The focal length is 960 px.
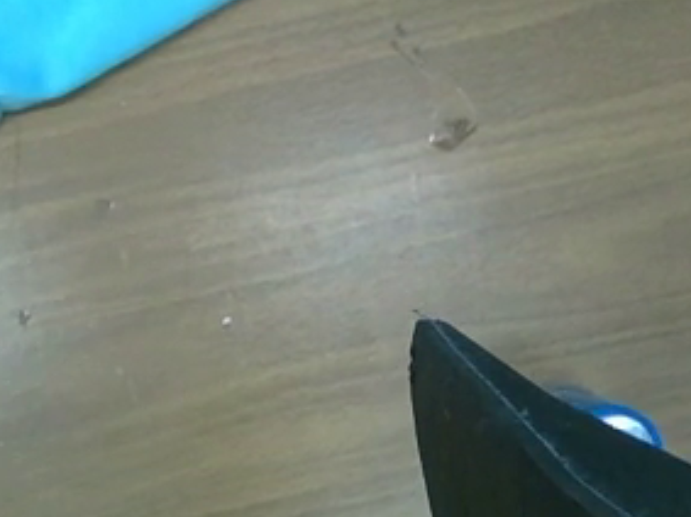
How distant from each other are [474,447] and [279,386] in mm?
223

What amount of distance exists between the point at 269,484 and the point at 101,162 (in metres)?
0.126

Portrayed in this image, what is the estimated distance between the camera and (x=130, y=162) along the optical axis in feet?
1.092

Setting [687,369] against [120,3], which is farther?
[687,369]

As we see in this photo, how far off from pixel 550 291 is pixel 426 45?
0.096 meters

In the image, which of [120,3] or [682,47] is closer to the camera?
[120,3]

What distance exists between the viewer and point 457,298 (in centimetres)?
33.8

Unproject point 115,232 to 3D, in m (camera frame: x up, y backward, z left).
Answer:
(0.009, -0.331, 0.081)

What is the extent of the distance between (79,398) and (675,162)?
0.223 m

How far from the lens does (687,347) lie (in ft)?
1.124

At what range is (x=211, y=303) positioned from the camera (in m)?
0.332

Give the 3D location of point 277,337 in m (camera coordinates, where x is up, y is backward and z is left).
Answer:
(-0.027, -0.333, 0.024)

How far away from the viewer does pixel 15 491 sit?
323mm

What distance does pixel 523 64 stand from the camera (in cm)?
34.5

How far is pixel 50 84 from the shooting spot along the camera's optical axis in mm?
321

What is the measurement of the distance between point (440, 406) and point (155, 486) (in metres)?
0.220

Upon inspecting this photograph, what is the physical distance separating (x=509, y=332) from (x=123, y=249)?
13.6 centimetres

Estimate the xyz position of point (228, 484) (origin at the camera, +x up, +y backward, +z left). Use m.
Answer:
(-0.077, -0.329, 0.041)

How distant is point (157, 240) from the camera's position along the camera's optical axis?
33.2cm

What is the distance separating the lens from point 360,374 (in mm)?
334

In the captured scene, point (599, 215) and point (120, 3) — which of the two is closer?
point (120, 3)
